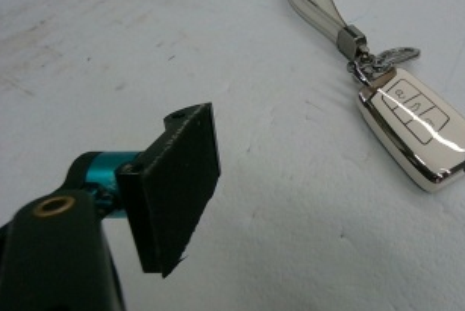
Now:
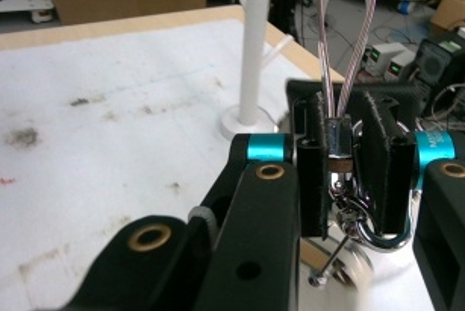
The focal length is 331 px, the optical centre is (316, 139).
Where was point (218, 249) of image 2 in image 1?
on the gripper
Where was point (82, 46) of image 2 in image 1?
out of view
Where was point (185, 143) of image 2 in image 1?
out of view
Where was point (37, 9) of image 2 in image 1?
out of view
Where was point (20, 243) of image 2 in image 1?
out of view
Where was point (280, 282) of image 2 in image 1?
on the gripper
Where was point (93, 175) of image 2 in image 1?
out of view
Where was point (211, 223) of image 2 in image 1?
on the gripper
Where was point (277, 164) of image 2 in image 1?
on the gripper
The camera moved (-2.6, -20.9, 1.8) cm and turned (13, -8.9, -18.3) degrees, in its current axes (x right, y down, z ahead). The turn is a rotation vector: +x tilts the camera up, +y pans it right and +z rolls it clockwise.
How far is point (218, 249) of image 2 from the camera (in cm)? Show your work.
Same point in image 1: it moves with the camera, so can't triangulate
Depth ≈ 5.3 cm
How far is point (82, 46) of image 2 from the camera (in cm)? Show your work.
Same point in image 1: out of view, so can't triangulate
Depth ≈ 45.0 cm
